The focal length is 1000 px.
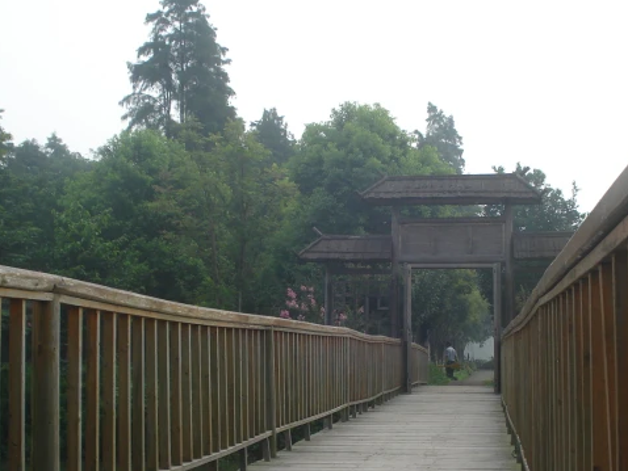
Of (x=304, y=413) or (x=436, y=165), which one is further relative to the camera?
(x=436, y=165)

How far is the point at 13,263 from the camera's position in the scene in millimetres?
32007

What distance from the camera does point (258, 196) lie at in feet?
102

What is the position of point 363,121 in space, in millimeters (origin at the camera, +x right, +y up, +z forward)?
(2155, 4978, 43613)

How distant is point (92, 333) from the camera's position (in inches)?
158

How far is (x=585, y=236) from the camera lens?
2.22 meters

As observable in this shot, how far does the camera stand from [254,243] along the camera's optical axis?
32.4 metres

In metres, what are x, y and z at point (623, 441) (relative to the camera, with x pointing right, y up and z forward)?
(0.60, -0.40, 1.88)

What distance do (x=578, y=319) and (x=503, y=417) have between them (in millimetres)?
9875

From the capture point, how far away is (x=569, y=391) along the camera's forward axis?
2876 mm

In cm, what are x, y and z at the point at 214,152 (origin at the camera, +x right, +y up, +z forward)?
(-313, 261, 3181)

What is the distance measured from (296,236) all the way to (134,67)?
2287 centimetres

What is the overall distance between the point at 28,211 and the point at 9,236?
798 cm

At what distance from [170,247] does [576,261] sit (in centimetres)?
3484

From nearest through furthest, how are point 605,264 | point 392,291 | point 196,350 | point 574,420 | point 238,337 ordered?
point 605,264
point 574,420
point 196,350
point 238,337
point 392,291

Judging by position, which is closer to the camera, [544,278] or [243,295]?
[544,278]

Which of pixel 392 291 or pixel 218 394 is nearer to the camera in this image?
pixel 218 394

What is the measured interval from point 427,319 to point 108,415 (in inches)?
1244

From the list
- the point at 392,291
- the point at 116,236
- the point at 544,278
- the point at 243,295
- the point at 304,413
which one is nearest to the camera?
the point at 544,278

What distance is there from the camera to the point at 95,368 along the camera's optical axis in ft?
13.4

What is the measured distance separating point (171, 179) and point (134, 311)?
30.1 m

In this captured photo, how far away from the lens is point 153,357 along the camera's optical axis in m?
4.84

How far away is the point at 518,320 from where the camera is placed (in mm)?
6186
